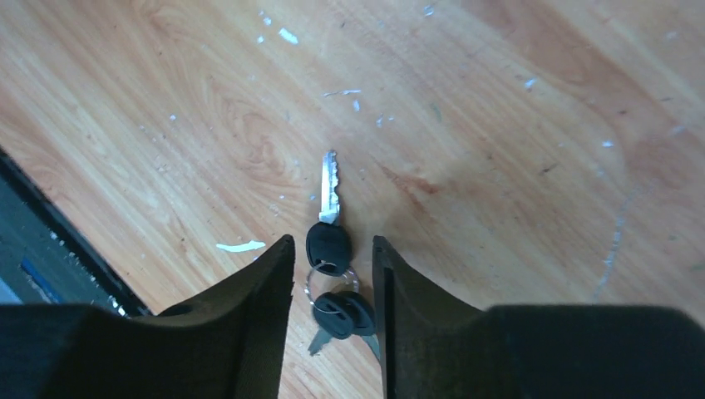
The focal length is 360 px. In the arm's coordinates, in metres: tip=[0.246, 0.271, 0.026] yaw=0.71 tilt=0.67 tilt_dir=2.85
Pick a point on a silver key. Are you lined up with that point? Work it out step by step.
Silver key: at (329, 214)
Where the gripper would land if lowered straight down: (340, 239)
Offset right in the picture ≈ -0.006 m
Offset up in the picture ≈ 0.010 m
Picture right, in the arm's axes = (cos(yaw), sin(yaw)) = (cos(0.71), sin(0.71)) = (0.758, 0.652)
Picture up, in the arm's axes = (-sin(yaw), cos(yaw)) = (-0.652, 0.758)
Move = offset right × picture right + offset up × picture up = -0.006 × (0.758, 0.652) + 0.010 × (-0.652, 0.758) = (-0.011, 0.004) m
Goal = tip + move = (0.246, 0.271) + (-0.011, 0.004) = (0.235, 0.275) m
Length of the move = √((-0.011)² + 0.004²) = 0.012 m
Lined up (within 0.02 m)? 0.012 < 0.02, so yes
